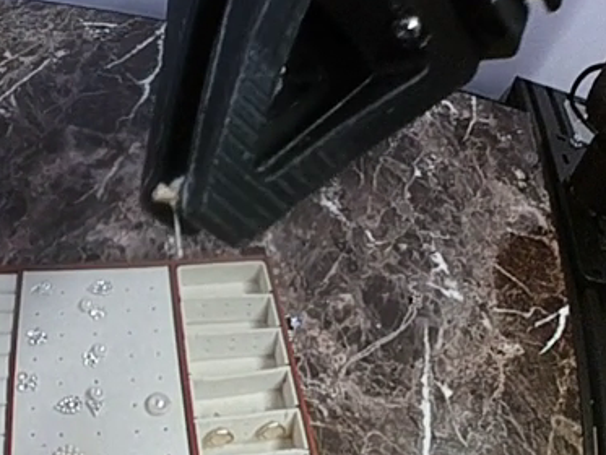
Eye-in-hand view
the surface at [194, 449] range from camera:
251 millimeters
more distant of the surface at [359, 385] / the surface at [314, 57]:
the surface at [359, 385]
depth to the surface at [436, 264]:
397 millimeters
